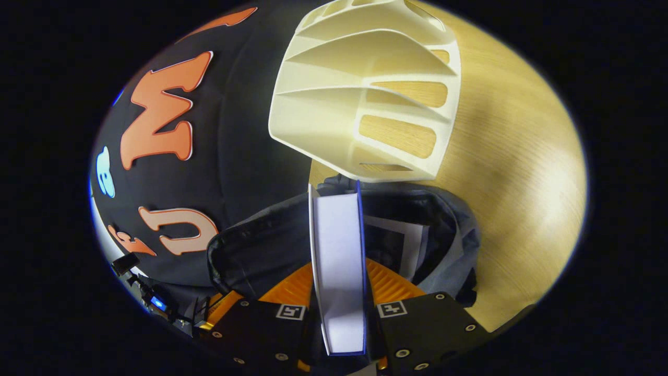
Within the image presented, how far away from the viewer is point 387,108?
0.820ft

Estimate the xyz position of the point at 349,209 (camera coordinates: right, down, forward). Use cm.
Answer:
(1.0, 1.4, 11.6)

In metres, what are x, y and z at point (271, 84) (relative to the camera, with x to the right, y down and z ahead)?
(-0.173, -0.335, 0.340)

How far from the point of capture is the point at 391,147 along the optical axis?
260mm

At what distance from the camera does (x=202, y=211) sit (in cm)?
40.4

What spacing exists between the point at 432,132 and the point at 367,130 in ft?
0.462

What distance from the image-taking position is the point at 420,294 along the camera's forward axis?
73 millimetres

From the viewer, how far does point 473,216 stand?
0.152 meters

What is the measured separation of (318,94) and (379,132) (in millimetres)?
137

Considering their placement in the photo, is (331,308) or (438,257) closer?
(331,308)

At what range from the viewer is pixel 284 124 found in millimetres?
258

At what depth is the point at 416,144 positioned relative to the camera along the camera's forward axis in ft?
0.715

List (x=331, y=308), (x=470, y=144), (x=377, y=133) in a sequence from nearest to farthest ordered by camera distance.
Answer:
1. (x=331, y=308)
2. (x=470, y=144)
3. (x=377, y=133)

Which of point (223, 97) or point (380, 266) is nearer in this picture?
point (380, 266)

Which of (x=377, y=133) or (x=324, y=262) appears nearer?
(x=324, y=262)

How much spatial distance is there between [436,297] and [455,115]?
0.729 feet

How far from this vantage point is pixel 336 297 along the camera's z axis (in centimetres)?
9.8

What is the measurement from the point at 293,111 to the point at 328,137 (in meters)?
0.086

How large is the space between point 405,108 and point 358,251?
0.247m

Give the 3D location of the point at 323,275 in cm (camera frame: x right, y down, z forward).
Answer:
(-0.8, 6.7, 10.4)

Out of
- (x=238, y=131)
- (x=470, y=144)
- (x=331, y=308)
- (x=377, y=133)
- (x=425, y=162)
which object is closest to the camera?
(x=331, y=308)

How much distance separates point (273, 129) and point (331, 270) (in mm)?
256

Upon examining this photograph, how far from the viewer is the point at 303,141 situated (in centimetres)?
23.9
